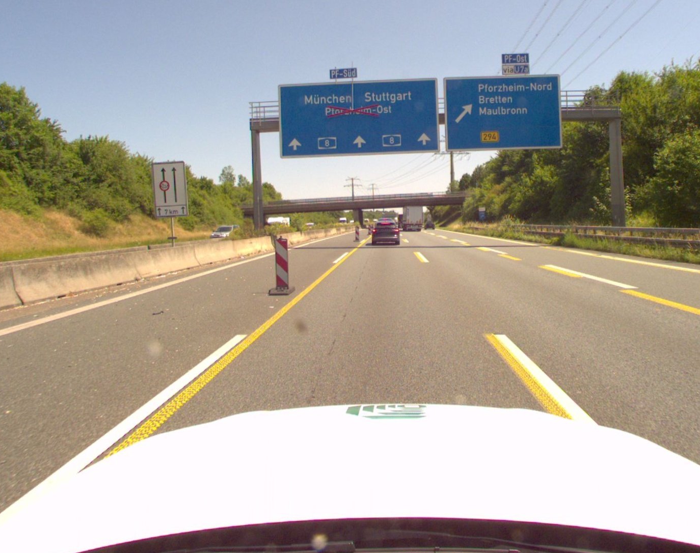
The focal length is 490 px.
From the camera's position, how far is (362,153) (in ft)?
92.3

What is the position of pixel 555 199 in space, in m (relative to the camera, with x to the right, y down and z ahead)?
(19.13, -7.04, 44.13)

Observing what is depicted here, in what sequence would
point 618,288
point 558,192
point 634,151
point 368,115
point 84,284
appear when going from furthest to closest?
point 558,192
point 634,151
point 368,115
point 84,284
point 618,288

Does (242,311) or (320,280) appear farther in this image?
(320,280)

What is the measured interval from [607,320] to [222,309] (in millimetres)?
6386

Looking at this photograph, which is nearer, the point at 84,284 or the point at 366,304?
the point at 366,304

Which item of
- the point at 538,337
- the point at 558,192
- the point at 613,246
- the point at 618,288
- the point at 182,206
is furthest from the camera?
the point at 558,192

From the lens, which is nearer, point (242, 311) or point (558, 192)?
point (242, 311)

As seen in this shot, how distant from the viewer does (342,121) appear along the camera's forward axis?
27.9 metres

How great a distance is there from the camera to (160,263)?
15579 mm

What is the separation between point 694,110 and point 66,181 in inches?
2398

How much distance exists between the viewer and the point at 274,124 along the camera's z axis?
28.5 metres

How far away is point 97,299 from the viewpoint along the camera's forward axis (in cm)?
1104

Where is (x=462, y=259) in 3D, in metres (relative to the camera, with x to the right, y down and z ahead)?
(4.49, -0.68, 19.22)

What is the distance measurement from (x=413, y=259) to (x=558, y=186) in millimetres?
32351

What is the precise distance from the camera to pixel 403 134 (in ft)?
91.2

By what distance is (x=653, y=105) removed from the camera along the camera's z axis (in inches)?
1244

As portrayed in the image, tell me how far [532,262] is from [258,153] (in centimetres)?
1791

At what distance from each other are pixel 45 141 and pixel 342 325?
2307 inches

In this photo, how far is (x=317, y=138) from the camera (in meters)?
28.1

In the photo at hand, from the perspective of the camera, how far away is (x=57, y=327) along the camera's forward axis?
795 centimetres

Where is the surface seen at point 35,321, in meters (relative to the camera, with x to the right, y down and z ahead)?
(-5.11, 0.68, 8.58)

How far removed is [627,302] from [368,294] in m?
4.94
